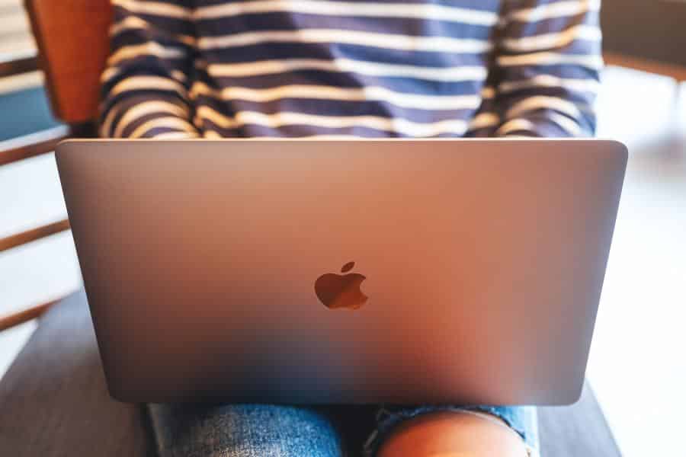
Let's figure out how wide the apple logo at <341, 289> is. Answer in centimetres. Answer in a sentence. To grasp the apple logo at <341, 289>, the gripper must open about 3.2 centimetres.
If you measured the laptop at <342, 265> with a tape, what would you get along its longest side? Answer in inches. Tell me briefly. The estimated length of the laptop at <342, 265> is 11.9 inches.
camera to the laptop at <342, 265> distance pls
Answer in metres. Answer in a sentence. Measured from the camera, the laptop at <342, 265> is 0.561 metres away.
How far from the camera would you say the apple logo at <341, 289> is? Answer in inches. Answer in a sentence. The apple logo at <341, 289> lies at roughly 22.7 inches from the camera.
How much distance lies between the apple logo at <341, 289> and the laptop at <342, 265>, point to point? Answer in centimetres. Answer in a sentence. The real-world distance between the apple logo at <341, 289> and the laptop at <342, 265> is approximately 2.1 centimetres.
